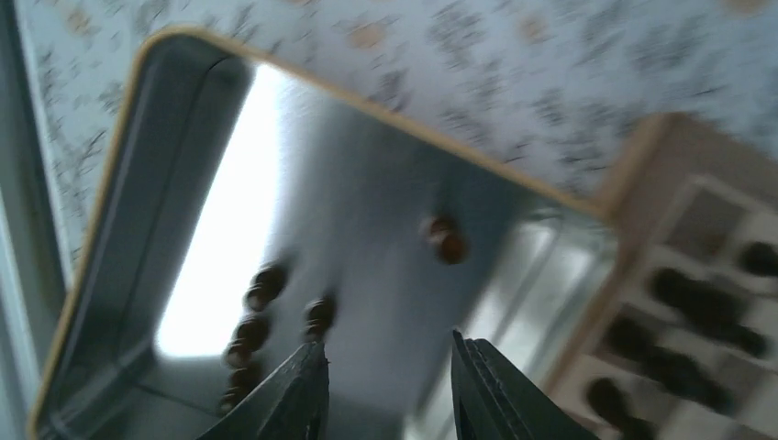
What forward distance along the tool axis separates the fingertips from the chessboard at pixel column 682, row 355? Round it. Looks like 8 cm.
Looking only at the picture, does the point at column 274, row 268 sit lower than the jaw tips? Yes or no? No.
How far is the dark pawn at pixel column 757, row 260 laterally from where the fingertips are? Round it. Around 16 cm to the right.
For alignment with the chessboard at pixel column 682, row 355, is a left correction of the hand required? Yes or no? no
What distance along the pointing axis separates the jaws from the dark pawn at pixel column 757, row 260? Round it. It's 8 cm.
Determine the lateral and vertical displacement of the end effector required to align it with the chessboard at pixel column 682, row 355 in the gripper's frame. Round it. It's 14 cm to the right and 7 cm down.
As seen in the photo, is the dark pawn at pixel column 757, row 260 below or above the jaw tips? The dark pawn at pixel column 757, row 260 appears above the jaw tips in the photo.
